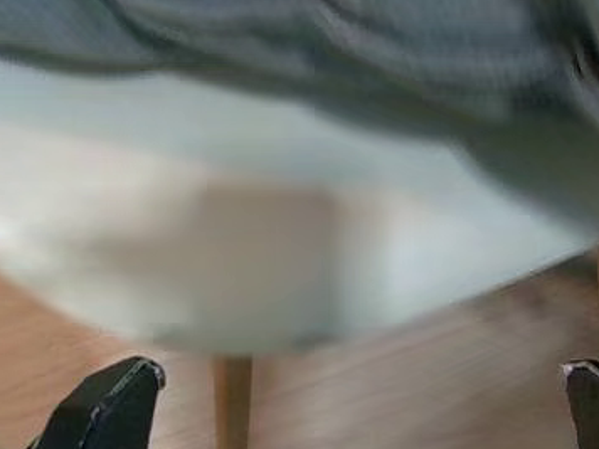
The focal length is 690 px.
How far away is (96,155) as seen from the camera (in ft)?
0.709

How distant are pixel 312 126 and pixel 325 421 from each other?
0.431m

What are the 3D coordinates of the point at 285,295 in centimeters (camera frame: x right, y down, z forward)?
(-0.4, 2.0, 19.4)

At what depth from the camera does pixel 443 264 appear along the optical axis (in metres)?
0.195

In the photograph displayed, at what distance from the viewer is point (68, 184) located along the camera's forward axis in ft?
0.696

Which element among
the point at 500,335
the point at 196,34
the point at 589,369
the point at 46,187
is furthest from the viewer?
the point at 500,335

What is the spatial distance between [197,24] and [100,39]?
1.72 inches

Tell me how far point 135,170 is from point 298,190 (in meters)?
0.051

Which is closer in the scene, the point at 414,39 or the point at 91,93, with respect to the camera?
the point at 414,39

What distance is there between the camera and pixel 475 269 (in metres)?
0.194

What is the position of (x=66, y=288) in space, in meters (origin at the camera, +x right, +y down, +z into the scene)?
(-0.066, 0.018, 0.196)

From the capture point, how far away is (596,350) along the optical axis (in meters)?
0.613

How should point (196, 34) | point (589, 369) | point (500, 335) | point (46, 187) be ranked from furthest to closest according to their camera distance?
point (500, 335), point (46, 187), point (196, 34), point (589, 369)

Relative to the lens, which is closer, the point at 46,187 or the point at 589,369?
the point at 589,369

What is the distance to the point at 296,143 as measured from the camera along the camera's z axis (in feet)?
0.700

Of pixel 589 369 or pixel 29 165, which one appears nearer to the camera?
pixel 589 369

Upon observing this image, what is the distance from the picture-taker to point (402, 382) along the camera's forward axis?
0.611 meters

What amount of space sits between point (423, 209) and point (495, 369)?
18.01 inches

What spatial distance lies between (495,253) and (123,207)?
4.35 inches

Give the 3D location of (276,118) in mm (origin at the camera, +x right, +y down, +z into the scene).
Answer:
(-7, -32, 217)

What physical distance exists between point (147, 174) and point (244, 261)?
0.042 m

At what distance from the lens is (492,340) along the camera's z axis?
628mm

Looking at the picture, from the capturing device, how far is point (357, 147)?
8.31 inches
